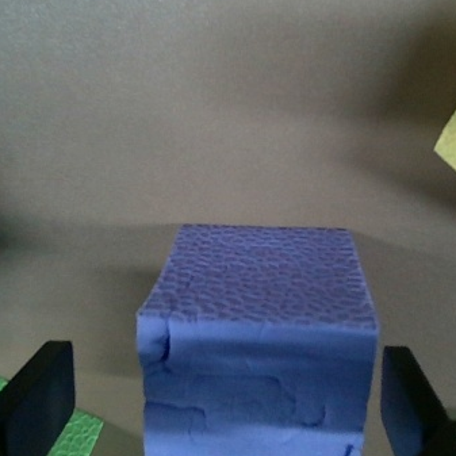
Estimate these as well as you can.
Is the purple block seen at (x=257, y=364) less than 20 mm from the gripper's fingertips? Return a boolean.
False

